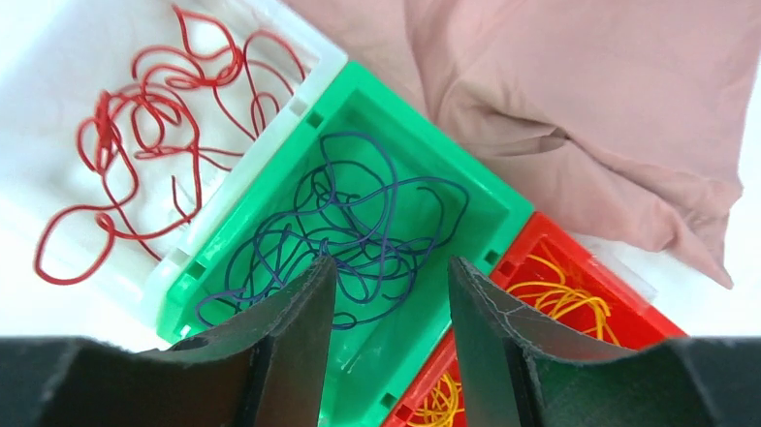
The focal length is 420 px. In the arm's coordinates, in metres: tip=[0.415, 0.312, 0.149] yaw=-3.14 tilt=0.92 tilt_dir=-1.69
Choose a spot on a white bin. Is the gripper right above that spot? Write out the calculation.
White bin: pixel (112, 18)
Spot straight below the gripper: (362, 246)
Offset right in the image ≈ -0.133 m
Offset up in the image ≈ 0.119 m
Image right, in the arm's axes = (cos(yaw), sin(yaw)) = (cos(-3.14), sin(-3.14)) = (-1.000, -0.002)
Image up, in the arm's axes = (-sin(yaw), cos(yaw)) = (0.002, -1.000)
Move = offset right · image right + offset up · image up = -0.133 · (-1.000, -0.002) + 0.119 · (0.002, -1.000) = (0.133, -0.119) m
Target = tip + move = (0.415, 0.312) + (0.133, -0.119) = (0.548, 0.193) m
Length of the move = √(0.133² + (-0.119)²) = 0.178 m
Lined up (within 0.02 m)? 0.178 ≥ 0.02, so no
